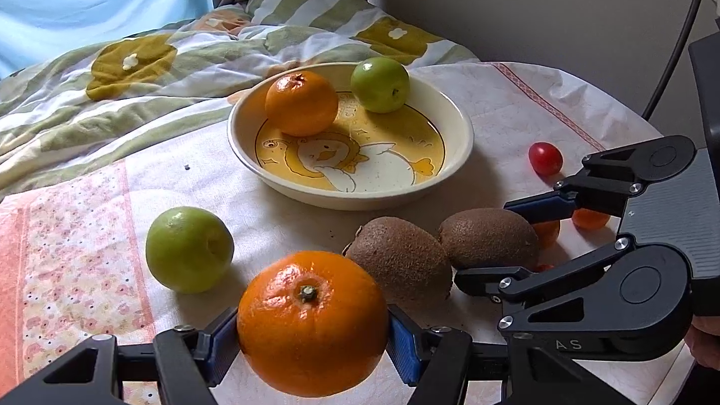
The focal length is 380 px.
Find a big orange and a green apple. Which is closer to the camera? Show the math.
Big orange: at (312, 316), depth ≈ 11.8 cm
Green apple: at (189, 244), depth ≈ 20.4 cm
Compare the depths: 11.8 < 20.4
Answer: big orange
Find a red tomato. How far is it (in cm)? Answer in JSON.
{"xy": [545, 157], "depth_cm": 28.2}
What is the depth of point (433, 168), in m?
0.29
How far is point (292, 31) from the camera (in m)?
0.84
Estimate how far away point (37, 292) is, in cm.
22.9
